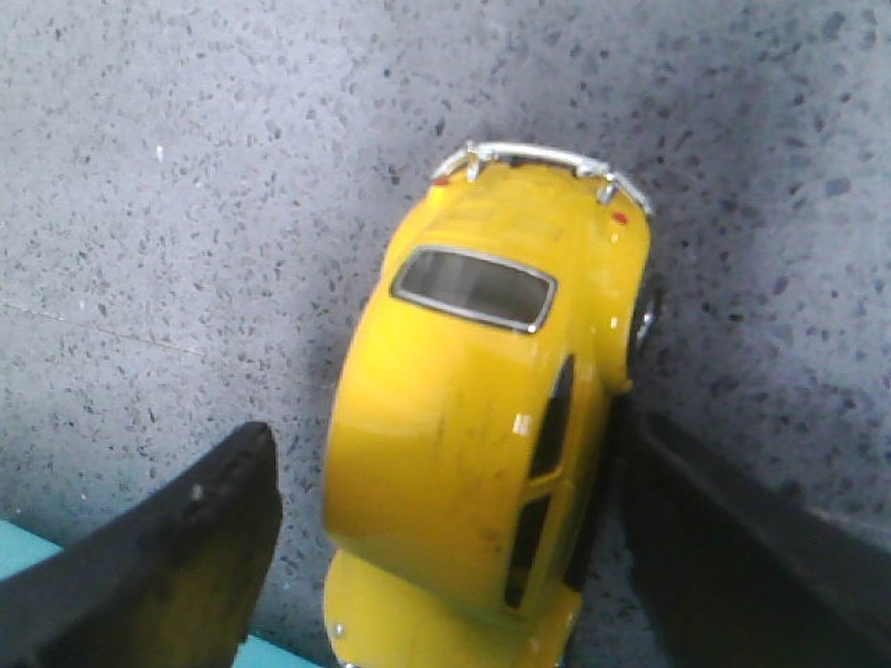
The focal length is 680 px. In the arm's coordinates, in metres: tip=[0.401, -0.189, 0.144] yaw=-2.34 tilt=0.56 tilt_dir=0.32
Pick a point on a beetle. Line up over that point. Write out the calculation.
Beetle: pixel (475, 418)
Spot straight below the gripper: (444, 501)
Gap right in the image ~ 0.010 m
Gap up in the image ~ 0.020 m
Image right, in the arm's axes = (cos(yaw), sin(yaw)) = (cos(-2.34), sin(-2.34)) = (-0.696, -0.718)
Image up, in the arm's axes = (-sin(yaw), cos(yaw)) = (0.718, -0.696)
Move = gap right * image right + gap up * image up = 0.010 * (-0.696, -0.718) + 0.020 * (0.718, -0.696) = (0.007, -0.021) m
Target = tip + move = (0.401, -0.189) + (0.007, -0.021) = (0.408, -0.210) m
Distance to move = sqrt(0.007**2 + (-0.021)**2) = 0.022 m
Lined up before the move (within 0.02 m)? 0.022 >= 0.02, so no
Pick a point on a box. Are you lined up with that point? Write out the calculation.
Box: pixel (22, 546)
Spot straight below the gripper: (444, 501)
Gap right in the image ~ -0.145 m
Gap up in the image ~ -0.050 m
Image right, in the arm's axes = (cos(yaw), sin(yaw)) = (cos(-2.34), sin(-2.34)) = (-0.696, -0.718)
Image up, in the arm's axes = (-sin(yaw), cos(yaw)) = (0.718, -0.696)
Move = gap right * image right + gap up * image up = -0.145 * (-0.696, -0.718) + (-0.050) * (0.718, -0.696) = (0.065, 0.139) m
Target = tip + move = (0.401, -0.189) + (0.065, 0.139) = (0.466, -0.050) m
Distance to move = sqrt(0.065**2 + 0.139**2) = 0.153 m
Lined up (within 0.02 m)? 0.153 >= 0.02, so no
